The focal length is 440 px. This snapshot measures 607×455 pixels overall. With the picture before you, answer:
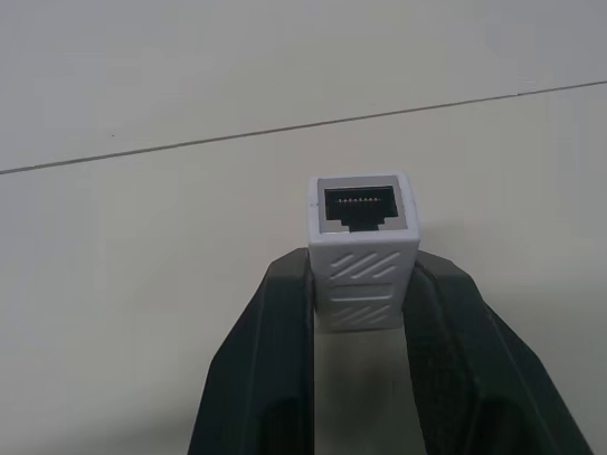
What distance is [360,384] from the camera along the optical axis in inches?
3.75

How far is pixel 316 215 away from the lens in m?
0.082

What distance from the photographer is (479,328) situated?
65 mm

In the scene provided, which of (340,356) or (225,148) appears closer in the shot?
(340,356)

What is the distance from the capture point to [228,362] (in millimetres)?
64

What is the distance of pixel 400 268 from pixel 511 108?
4.11 inches

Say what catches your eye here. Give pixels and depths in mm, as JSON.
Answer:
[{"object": "white coupler", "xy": [364, 226], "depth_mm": 80}]

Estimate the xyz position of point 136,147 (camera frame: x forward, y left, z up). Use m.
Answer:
(0.152, 0.057, 0.028)

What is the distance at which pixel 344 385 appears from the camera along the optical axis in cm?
9.5

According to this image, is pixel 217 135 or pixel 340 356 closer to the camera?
pixel 340 356

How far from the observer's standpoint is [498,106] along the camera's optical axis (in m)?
0.156

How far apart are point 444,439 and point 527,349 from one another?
0.062 ft

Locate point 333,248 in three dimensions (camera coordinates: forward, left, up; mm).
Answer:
(81, -6, -4)

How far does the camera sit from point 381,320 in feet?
0.318

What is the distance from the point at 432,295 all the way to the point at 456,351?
0.042 feet

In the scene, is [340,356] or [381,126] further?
[381,126]

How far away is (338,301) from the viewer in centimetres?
9.2
